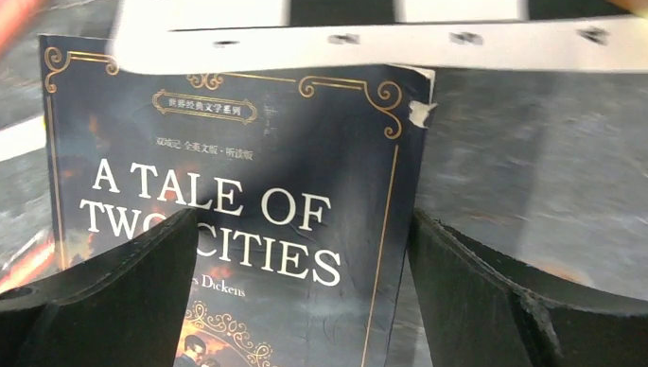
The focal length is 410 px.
<question>the surface at (77, 124) further from lens than the surface at (464, 319)
True or false?</question>
<answer>True</answer>
<question>Where along the depth axis is the cover at pixel (238, 197), counting from the camera? Roughly is fine.</question>
<answer>~14 centimetres</answer>
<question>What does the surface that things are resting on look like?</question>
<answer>A grey, mottled surface</answer>
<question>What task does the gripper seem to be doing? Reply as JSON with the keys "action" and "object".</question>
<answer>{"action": "grasping or positioning to grasp", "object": "book"}</answer>
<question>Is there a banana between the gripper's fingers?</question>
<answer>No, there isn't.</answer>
<question>Estimate depth: the surface at (190, 305). Roughly is fine.</question>
<answer>~16 centimetres</answer>
<question>Quick one: the surface at (66, 339) or the surface at (428, 204), which is farther out from the camera?</question>
<answer>The surface at (428, 204)</answer>
